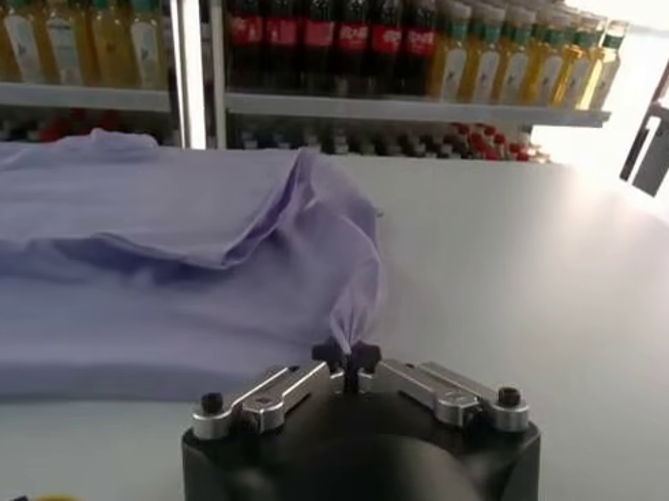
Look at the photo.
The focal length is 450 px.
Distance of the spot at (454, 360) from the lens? That's 23.7 cm.
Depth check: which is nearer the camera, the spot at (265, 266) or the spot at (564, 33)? The spot at (265, 266) sits closer.
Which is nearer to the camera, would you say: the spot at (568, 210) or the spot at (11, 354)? It's the spot at (11, 354).
